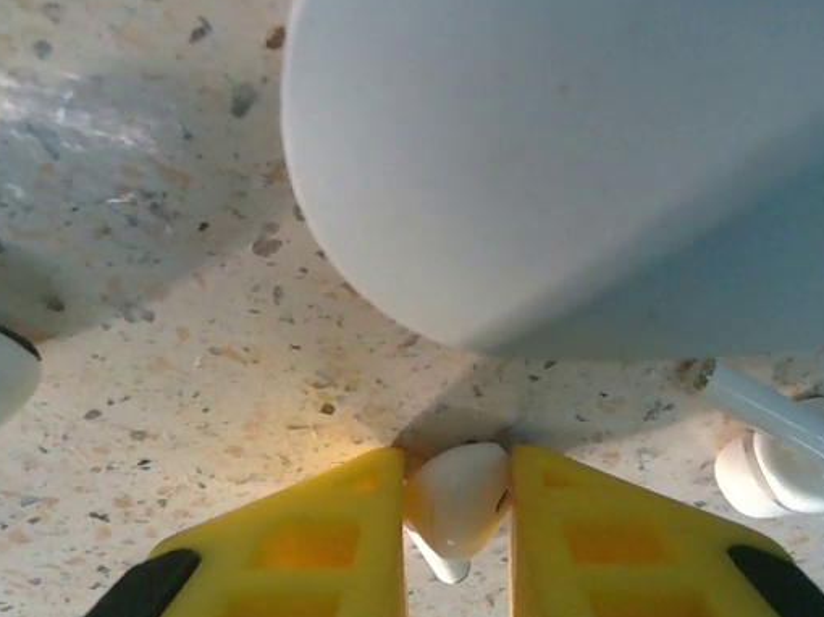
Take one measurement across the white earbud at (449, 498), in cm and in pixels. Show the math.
Actual size ≈ 1.4 cm
Opposite edges: (414, 474), (497, 531)
Apparent size = √((497 − 414)² + (531 − 474)²) = 101 px
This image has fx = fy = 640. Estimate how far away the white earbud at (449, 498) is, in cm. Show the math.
Distance = focal length × actual size / apparent size = 640 × 1.4 / 101 = 8.9 cm
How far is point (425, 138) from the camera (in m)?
0.038
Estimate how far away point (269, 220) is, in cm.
6.8
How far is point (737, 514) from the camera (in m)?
0.112
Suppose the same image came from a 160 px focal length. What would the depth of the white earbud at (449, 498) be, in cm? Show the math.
Distance = focal length × actual size / apparent size = 160 × 1.4 / 101 = 2.2 cm
